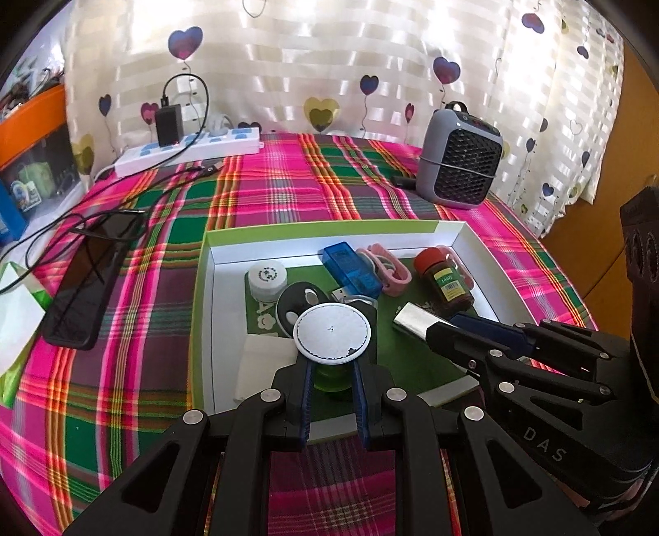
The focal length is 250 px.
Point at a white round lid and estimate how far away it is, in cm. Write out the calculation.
Pixel: (332, 332)
Endpoints: (293, 334), (371, 334)
Span in pixels = 371 - 293 = 78 px
Actual span ≈ 3.4 cm
Distance from the camera = focal length · actual span / span in pixels = 250 · 3.4 / 78 = 10.9 cm
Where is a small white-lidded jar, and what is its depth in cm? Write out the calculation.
Pixel: (268, 278)
Endpoints: (265, 261), (270, 303)
Span in pixels = √((270 - 265)² + (303 - 261)²) = 42 px
Actual span ≈ 3.0 cm
Distance from the camera = focal length · actual span / span in pixels = 250 · 3.0 / 42 = 17.9 cm
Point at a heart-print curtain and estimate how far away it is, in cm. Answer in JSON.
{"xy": [330, 62], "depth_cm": 33.1}
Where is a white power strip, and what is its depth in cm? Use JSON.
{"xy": [190, 151], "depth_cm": 31.0}
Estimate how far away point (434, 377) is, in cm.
15.5
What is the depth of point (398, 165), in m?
0.391
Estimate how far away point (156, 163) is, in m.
0.297
